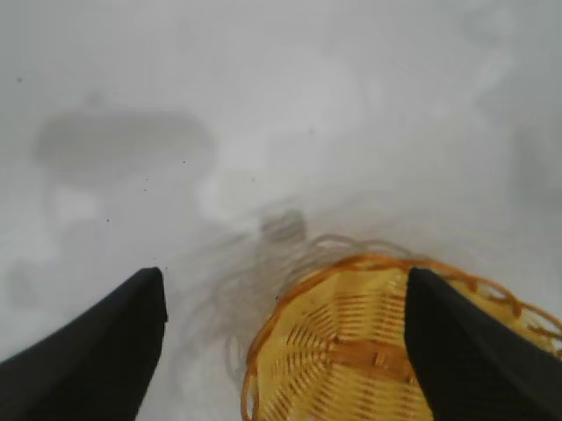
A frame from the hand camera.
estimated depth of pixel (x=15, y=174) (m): 0.225
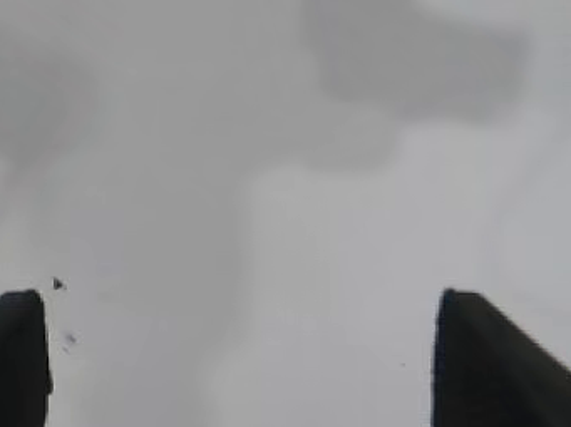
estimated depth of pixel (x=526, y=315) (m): 0.266
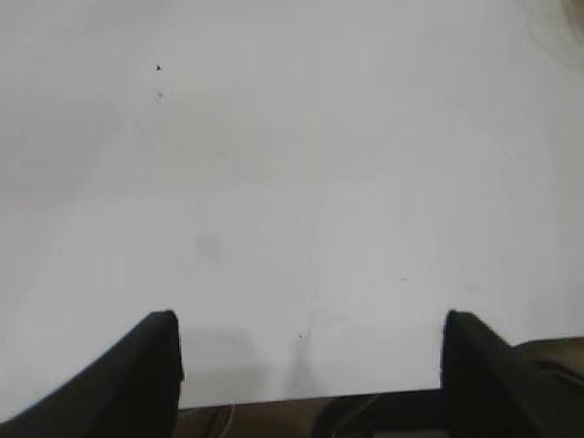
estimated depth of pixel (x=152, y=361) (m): 0.104
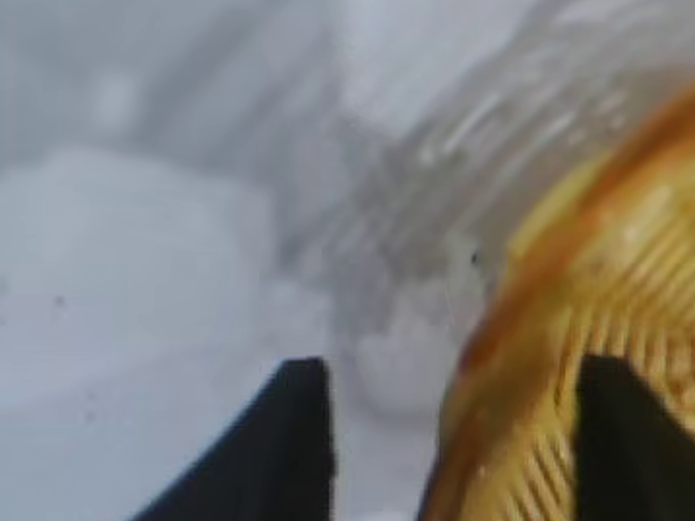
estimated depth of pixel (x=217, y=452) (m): 0.099
